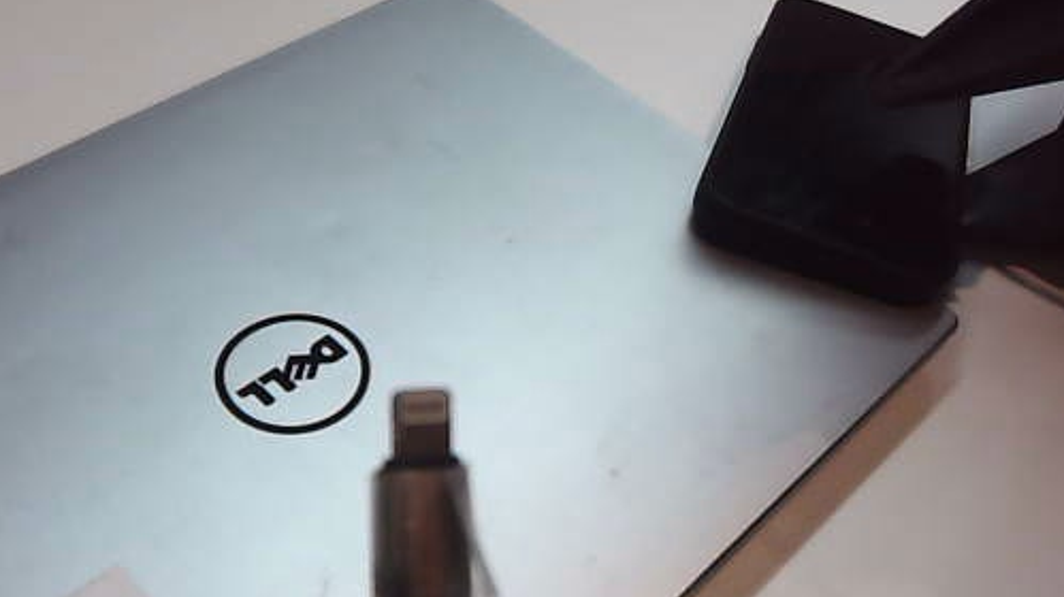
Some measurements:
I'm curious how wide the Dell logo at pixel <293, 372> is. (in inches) 1.5 inches
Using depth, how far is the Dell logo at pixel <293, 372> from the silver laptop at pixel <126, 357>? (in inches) 1.7 inches
